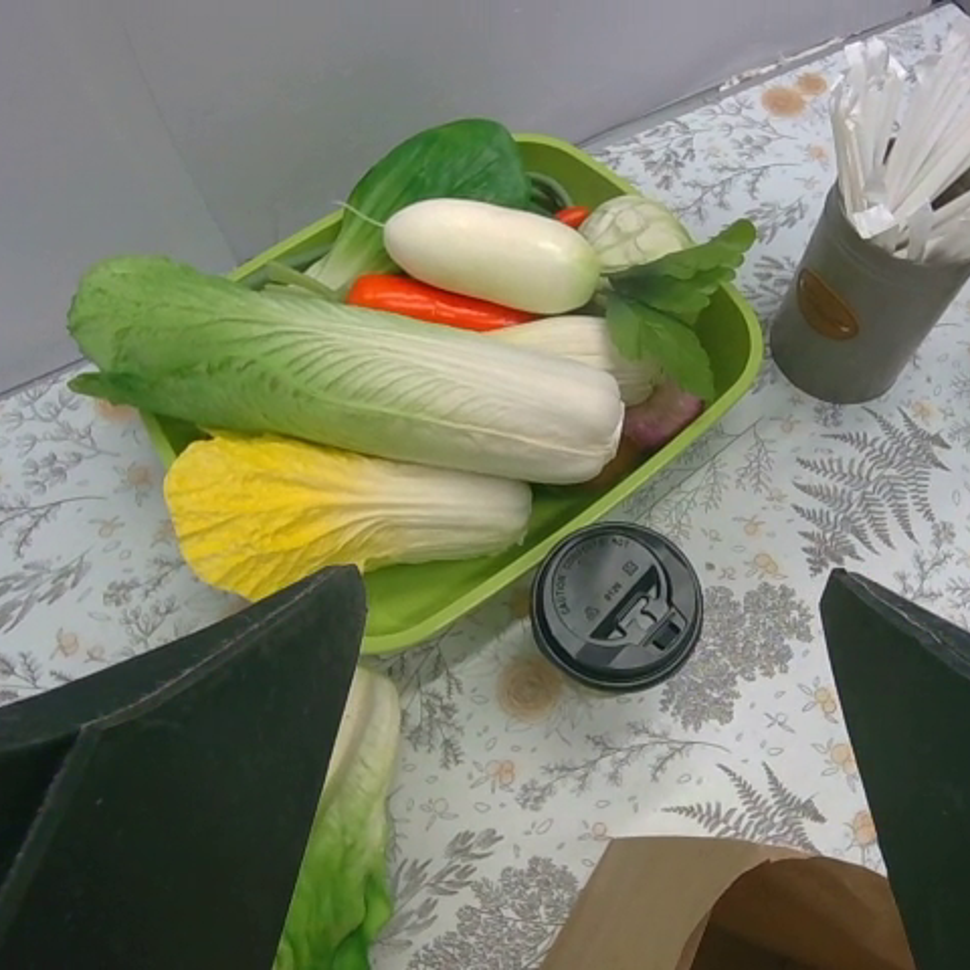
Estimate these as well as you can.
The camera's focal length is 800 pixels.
Q: The grey straw holder near x=861, y=308 would end up on which side, right or left, if the picture were turned through 180°?
A: left
Q: Imagine arms parked at each side of the frame. Which arm, right or left, would need to stretch more to reach the grey straw holder near x=861, y=308?
A: left
